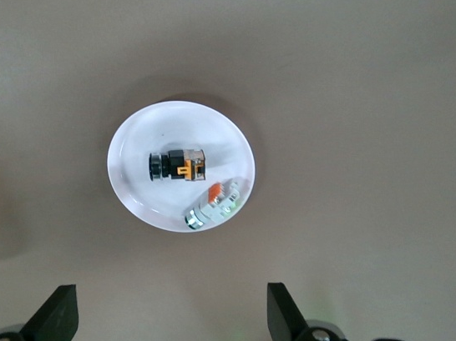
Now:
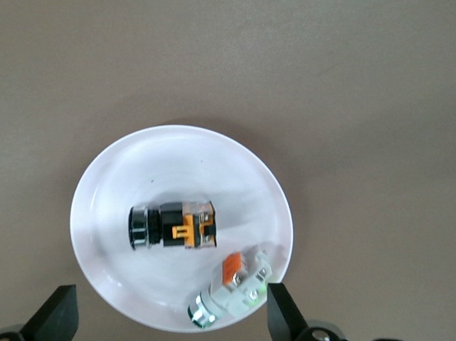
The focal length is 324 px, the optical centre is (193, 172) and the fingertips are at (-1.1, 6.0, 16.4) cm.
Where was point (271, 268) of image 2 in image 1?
[239, 194]
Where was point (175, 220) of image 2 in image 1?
[179, 163]
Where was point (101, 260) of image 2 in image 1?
[127, 186]
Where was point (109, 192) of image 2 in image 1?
[133, 141]
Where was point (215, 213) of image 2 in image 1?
[205, 158]
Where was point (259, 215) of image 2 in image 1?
[234, 159]
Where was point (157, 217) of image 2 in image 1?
[167, 160]
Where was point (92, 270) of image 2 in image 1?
[121, 192]
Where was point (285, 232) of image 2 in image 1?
[250, 171]
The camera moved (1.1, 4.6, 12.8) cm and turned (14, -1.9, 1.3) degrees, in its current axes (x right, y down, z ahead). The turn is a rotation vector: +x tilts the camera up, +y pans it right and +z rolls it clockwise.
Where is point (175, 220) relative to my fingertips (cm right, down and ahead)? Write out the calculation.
In image 1: (179, 163)
Lens distortion: small
Without the rotation = (179, 163) rotated by (-14, 1.9, -1.3) degrees = (190, 243)
Shift in y = 243 - 220 = 23 px
Pixels from centre = 243 - 172 = 71 px
Depth = (focal length * move down - pixels from centre * move ahead) / shift = (324 * 4.6 - 71 * 12.8) / 23 = (1490.4 - 908.8) / 23 = 581.6 / 23 = 25.3 cm
Right of the camera = (x - centre x) * depth / focal length = (175 - 193) * 25.3 / 324 = -1.4 cm
Down from the camera = (y - centre y) * depth / focal length = (220 - 172) * 25.3 / 324 = 3.7 cm
From the fingertips = (right, down, depth) - fingertips = (-1.4, 3.7, 25.3) - (-1.1, 6.0, 16.4) = (-0.3, -2.3, 8.9) cm
Between the fingers? no
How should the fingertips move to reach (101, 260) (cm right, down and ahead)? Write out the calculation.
In image 1: (127, 186)
Lens distortion: small
Without the rotation = (127, 186) rotated by (-14, 1.9, -1.3) degrees = (137, 269)
Shift in x = 137 - 101 = 36 px
Pixels from centre = 137 - 193 = -56 px
Depth = (focal length * move right - pixels from centre * move ahead) / shift = (324 * 1.1 - (-56) * 12.8) / 36 = (356.4 - (-716.8)) / 36 = 1073.2 / 36 = 29.8 cm
Right of the camera = (x - centre x) * depth / focal length = (101 - 193) * 29.8 / 324 = -8.5 cm
Down from the camera = (y - centre y) * depth / focal length = (260 - 172) * 29.8 / 324 = 8.1 cm
From the fingertips = (right, down, depth) - fingertips = (-8.5, 8.1, 29.8) - (-1.1, 6.0, 16.4) = (-7.4, 2.1, 13.4) cm
Between the fingers? no
